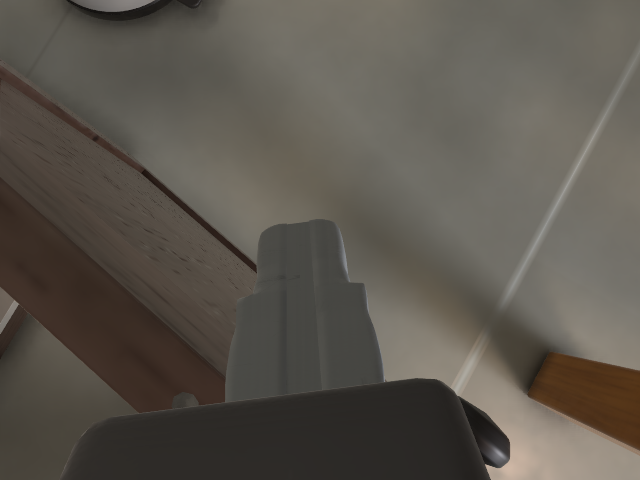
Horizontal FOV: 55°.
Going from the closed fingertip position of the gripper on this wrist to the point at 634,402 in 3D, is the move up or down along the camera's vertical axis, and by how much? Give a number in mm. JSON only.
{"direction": "down", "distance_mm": 157}

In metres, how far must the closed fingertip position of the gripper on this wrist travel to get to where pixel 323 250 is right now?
0.023

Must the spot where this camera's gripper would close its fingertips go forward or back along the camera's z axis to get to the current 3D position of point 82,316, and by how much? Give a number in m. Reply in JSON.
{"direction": "back", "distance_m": 0.037}

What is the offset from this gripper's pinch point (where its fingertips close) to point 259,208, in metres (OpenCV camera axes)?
(-0.086, -0.050, 0.751)

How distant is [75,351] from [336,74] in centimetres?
85.7

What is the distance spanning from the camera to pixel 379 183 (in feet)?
3.018

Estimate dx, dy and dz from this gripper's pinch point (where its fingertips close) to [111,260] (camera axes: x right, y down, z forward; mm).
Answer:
(-45, 2, -21)

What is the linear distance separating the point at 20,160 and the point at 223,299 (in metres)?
0.151

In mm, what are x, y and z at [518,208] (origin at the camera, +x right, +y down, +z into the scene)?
(294, -47, 911)

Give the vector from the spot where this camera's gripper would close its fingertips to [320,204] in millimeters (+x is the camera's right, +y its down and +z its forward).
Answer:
(6, -56, 750)

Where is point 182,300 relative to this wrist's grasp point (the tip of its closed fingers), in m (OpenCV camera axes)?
(-0.034, 0.014, 0.003)

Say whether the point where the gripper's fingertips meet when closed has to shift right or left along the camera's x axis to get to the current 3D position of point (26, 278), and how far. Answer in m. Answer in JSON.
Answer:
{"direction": "left", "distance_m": 0.059}

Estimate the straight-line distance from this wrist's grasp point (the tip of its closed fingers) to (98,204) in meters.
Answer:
0.141

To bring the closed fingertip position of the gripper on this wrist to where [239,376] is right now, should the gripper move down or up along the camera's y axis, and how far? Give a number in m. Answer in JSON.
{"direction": "down", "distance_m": 0.021}

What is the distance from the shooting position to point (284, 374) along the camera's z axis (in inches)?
4.10

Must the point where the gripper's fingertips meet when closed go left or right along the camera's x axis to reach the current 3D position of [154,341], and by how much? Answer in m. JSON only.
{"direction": "left", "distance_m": 0.030}

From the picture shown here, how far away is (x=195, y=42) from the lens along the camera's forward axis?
94.9 cm

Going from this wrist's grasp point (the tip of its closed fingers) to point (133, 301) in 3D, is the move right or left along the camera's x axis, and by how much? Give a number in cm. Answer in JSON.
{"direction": "left", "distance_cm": 3.5}

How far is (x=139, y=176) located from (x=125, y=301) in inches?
23.92

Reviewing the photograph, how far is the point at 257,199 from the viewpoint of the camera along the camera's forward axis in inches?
36.28
